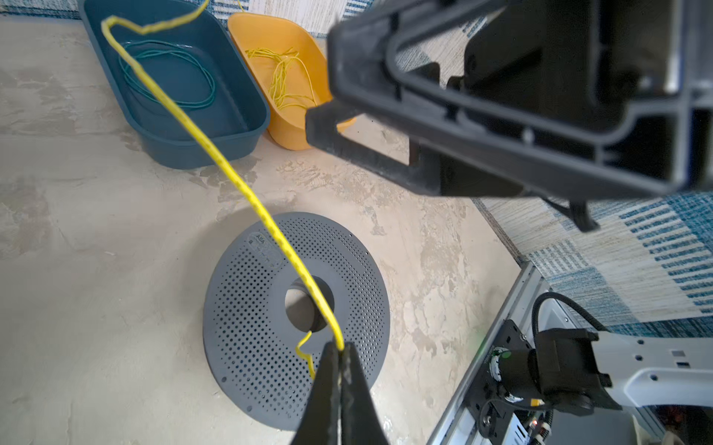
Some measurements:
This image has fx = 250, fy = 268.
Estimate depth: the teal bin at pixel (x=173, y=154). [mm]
Its depth is about 292 mm.
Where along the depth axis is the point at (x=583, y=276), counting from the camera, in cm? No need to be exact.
56 cm from the camera.
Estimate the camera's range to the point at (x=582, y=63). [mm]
Approximately 62 mm.
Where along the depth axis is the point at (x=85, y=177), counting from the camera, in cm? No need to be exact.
Maybe 28 cm.
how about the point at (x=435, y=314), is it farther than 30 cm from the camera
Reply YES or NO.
YES
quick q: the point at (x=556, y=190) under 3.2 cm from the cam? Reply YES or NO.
NO
